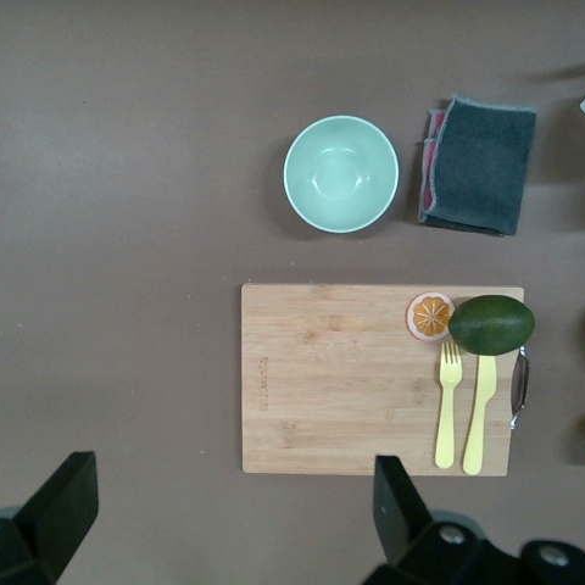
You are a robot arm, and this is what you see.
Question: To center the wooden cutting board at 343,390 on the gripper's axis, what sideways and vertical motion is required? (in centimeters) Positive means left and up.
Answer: (-10.1, -10.3)

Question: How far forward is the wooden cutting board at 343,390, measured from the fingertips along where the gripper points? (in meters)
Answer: 0.397

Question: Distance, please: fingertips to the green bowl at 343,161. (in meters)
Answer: 0.431

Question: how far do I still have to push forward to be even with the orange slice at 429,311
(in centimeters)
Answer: 38.3

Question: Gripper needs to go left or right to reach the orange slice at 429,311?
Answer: right

